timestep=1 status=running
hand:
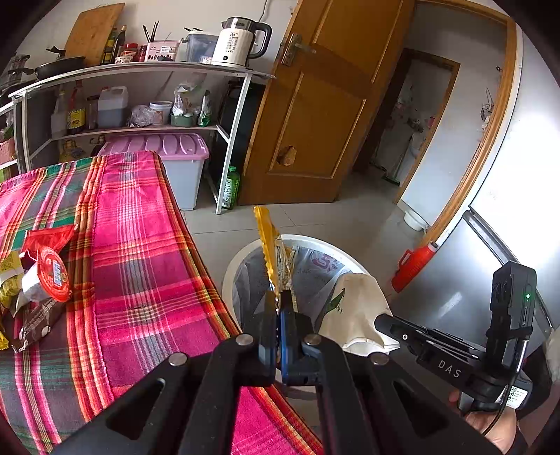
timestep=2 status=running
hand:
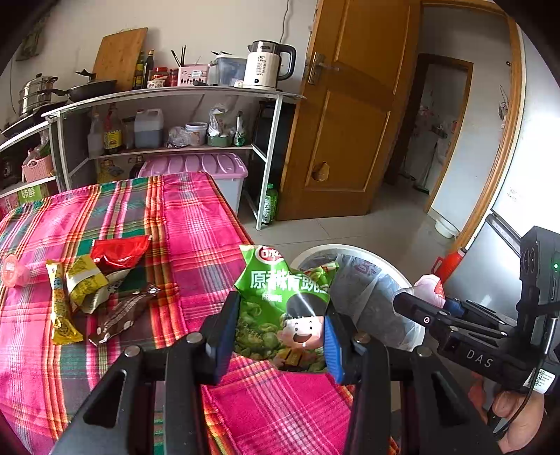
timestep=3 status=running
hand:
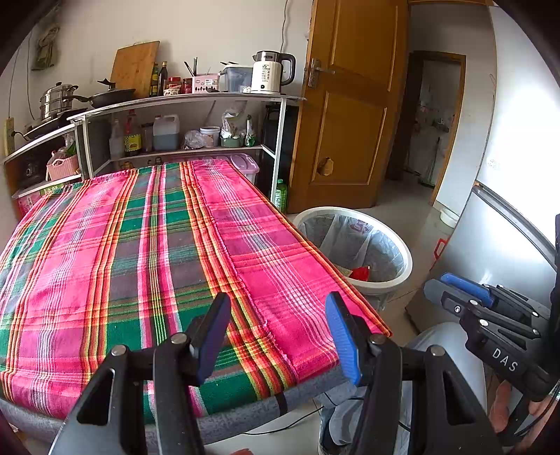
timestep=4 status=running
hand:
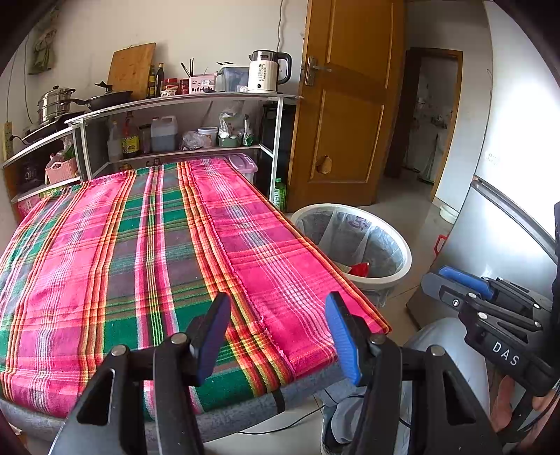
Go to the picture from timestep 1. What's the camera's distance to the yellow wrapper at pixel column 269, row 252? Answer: 0.4 feet
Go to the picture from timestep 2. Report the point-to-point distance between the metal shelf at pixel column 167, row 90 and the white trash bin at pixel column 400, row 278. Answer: 3.0 feet
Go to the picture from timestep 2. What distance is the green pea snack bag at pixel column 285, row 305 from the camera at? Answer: 0.3 feet
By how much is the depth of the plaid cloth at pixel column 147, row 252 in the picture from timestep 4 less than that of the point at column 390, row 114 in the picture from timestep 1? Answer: 6.5 feet
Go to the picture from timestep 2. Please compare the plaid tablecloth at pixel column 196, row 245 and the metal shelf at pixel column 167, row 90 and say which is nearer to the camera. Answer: the plaid tablecloth
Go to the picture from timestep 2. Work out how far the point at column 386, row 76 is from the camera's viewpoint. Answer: 2.9 feet
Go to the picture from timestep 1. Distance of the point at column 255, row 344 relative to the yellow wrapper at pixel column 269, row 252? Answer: 0.2 feet
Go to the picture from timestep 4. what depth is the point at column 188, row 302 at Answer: 0.6 feet
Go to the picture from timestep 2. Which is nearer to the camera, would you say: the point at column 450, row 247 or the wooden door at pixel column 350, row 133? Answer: the wooden door at pixel column 350, row 133
